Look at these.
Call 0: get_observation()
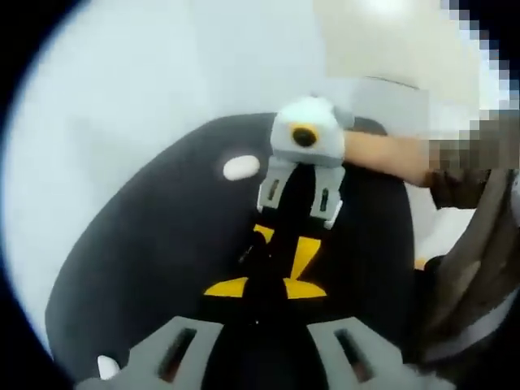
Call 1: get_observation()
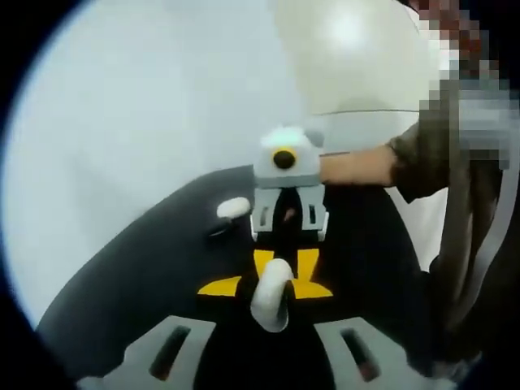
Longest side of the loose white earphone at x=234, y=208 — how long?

2.5 inches.

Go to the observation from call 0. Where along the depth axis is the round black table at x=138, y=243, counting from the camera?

8.7 inches.

